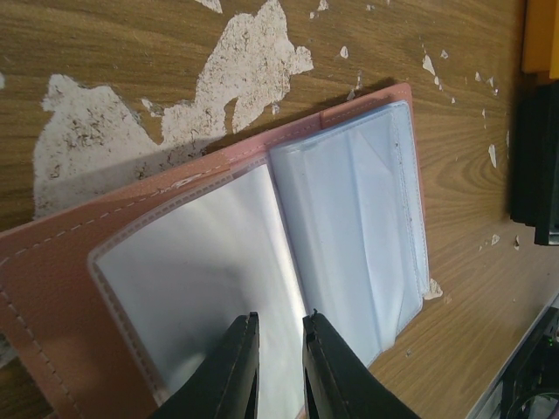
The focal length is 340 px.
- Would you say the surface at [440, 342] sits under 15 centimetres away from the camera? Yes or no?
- no
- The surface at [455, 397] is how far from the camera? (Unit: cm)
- approx. 25.3 centimetres
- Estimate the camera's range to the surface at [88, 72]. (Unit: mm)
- approx. 74 millimetres
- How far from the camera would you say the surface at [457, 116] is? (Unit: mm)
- approx. 200 millimetres
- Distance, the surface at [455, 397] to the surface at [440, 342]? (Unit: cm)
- approx. 6.8 centimetres
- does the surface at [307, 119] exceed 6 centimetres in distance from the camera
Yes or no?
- yes
